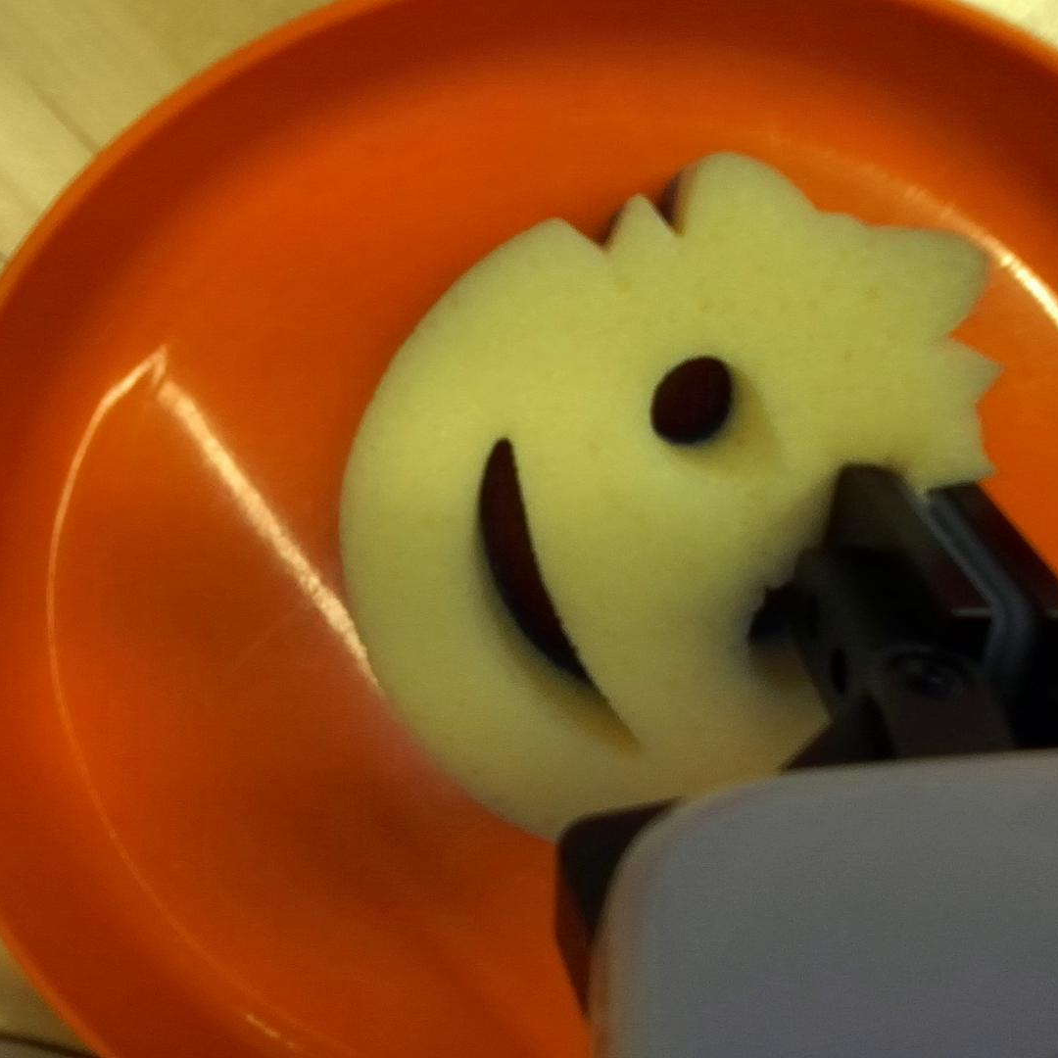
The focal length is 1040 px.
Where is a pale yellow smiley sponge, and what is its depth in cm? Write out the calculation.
Position in the image: (636, 706)
Endpoints: (452, 775), (825, 214)
Span in pixels = √((825 − 452)² + (775 − 214)²) = 674 px
Real span ≈ 10.4 cm
Depth = focal length × real span / span in pixels = 1040 × 10.4 / 674 = 16.0 cm
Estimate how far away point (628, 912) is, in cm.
7.5
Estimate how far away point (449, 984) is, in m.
0.226
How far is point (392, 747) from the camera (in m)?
0.210
